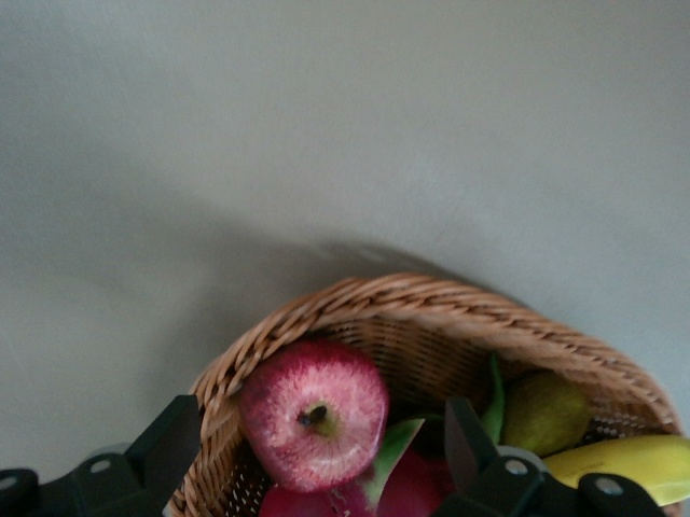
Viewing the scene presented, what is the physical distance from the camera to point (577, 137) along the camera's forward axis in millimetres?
277

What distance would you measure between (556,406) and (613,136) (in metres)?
0.185

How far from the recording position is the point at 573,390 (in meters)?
0.272

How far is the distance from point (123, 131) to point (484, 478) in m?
0.241

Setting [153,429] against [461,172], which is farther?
[461,172]

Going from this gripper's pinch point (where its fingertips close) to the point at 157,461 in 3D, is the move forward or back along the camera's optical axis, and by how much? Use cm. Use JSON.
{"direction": "back", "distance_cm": 4.6}

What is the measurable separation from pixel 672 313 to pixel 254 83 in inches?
13.76

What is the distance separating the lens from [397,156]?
26.0 cm

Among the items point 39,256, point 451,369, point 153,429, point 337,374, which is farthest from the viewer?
point 451,369

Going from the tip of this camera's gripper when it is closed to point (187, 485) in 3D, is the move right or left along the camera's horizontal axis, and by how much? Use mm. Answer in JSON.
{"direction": "left", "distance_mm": 73}

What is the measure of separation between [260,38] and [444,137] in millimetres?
123

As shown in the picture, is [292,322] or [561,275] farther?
[561,275]

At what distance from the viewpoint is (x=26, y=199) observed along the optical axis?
232 mm

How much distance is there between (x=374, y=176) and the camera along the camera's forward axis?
26.1 cm

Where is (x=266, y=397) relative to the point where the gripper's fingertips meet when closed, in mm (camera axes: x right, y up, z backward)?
(-26, 2, -23)

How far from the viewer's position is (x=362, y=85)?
0.247m

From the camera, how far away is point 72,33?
217 mm

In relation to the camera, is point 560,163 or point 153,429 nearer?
point 153,429

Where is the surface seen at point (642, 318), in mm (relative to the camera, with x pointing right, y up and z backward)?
(228, -43, -321)

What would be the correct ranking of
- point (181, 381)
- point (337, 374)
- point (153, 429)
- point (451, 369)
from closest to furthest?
point (153, 429) < point (337, 374) < point (181, 381) < point (451, 369)

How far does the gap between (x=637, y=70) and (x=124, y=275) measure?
352 mm

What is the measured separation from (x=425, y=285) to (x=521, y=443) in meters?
0.133

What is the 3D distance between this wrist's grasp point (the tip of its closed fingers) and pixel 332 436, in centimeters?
3.2

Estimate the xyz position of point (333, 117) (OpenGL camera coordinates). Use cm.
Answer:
(-0.9, 8.7, -24.9)

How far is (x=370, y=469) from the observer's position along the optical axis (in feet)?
0.661

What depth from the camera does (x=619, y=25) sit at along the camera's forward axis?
26.3 cm

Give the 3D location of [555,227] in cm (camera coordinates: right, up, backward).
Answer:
(14.5, 2.5, -29.0)
